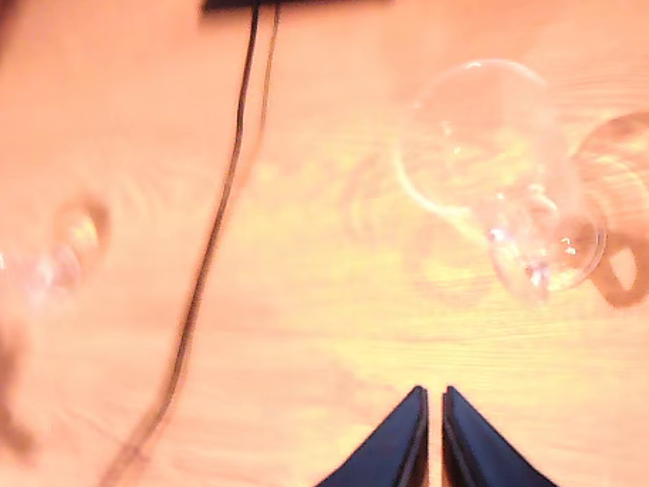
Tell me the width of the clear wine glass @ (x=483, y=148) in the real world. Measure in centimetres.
Roughly 8.1 centimeters
